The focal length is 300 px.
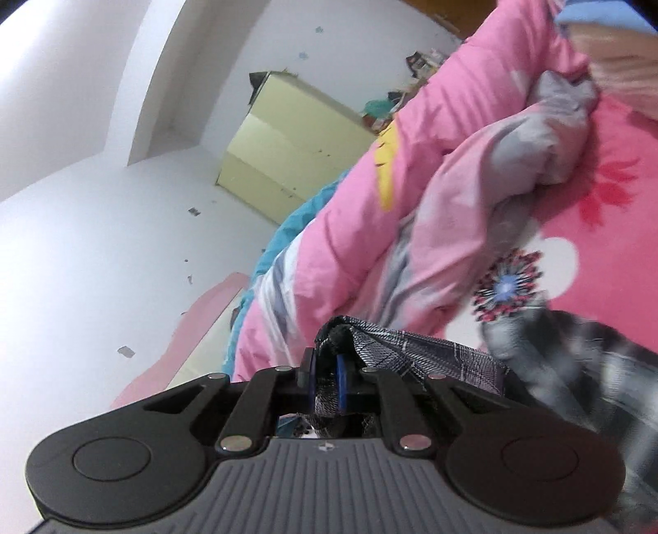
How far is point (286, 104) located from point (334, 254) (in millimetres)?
1845

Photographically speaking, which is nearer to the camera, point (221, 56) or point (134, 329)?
point (134, 329)

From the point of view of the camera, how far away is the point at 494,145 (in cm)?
32.6

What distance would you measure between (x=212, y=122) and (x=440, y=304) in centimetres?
280.8

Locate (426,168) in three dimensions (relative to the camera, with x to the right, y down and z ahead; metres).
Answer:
(0.162, -0.183, 0.461)

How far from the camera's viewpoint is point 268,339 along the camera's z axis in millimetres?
589

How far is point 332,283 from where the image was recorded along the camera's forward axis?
535 millimetres

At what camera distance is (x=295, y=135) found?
79.06 inches

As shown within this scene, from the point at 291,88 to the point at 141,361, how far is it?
1.93 meters

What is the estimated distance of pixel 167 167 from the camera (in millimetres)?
2216

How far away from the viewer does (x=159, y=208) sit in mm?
1905

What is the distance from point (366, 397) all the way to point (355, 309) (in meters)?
0.48

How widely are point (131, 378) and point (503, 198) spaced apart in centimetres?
149.3

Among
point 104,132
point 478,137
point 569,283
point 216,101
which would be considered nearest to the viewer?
point 569,283

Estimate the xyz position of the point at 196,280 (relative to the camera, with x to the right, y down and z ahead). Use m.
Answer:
(-0.774, 0.000, 1.711)

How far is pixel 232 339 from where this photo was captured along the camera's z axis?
2.699 ft

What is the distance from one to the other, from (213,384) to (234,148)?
2365mm

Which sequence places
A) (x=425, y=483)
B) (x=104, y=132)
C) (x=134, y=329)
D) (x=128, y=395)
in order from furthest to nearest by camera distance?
1. (x=104, y=132)
2. (x=134, y=329)
3. (x=128, y=395)
4. (x=425, y=483)

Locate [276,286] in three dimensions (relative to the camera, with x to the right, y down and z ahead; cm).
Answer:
(-9.7, 1.0, 58.9)

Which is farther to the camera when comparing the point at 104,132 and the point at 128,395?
the point at 104,132

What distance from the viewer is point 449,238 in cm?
42.7

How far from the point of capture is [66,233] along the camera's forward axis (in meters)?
1.36

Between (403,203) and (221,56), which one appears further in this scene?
(221,56)
